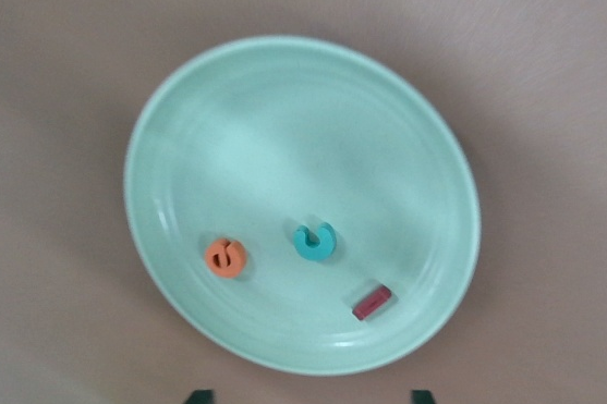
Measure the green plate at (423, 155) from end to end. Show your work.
Physical span ≈ 19.4 cm
Edge pixels: (136, 123), (467, 288)
Apparent span = √((467 − 136)² + (288 − 123)²) = 370 px
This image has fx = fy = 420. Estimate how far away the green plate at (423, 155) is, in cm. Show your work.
Distance = focal length × physical span ÷ apparent span = 420 × 19.4 ÷ 370 = 22.0 cm
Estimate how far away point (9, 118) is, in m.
0.258
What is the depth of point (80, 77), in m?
0.239
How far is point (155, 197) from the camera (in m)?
0.245
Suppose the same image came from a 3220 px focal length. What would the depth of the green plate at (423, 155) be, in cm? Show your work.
Distance = focal length × physical span ÷ apparent span = 3220 × 19.4 ÷ 370 = 168.8 cm
